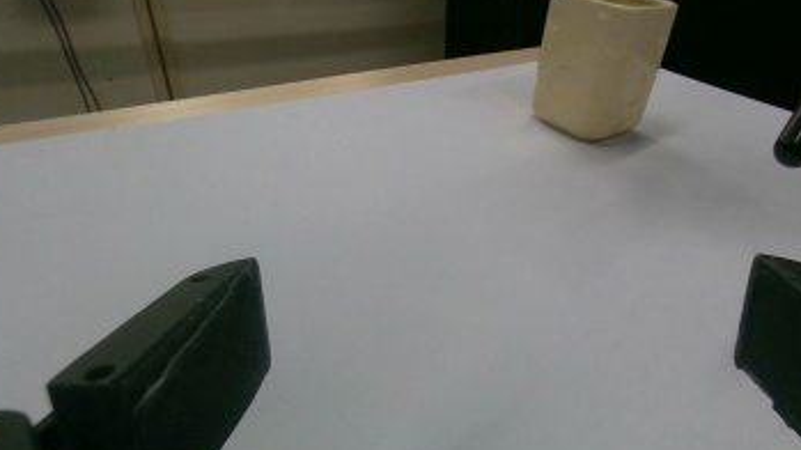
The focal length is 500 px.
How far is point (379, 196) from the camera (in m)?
0.323
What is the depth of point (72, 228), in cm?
26.6
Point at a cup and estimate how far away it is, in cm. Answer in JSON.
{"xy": [609, 21], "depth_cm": 36.6}
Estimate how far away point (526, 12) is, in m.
1.194
